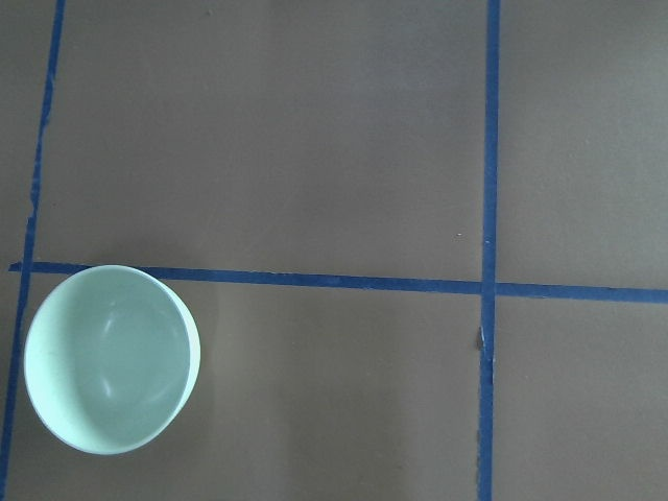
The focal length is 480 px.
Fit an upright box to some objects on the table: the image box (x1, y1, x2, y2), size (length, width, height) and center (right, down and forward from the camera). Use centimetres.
1. white bowl: [24, 265, 200, 454], [13.6, 13.2, 5.1], [-16.7, 8.4, 38.6] cm

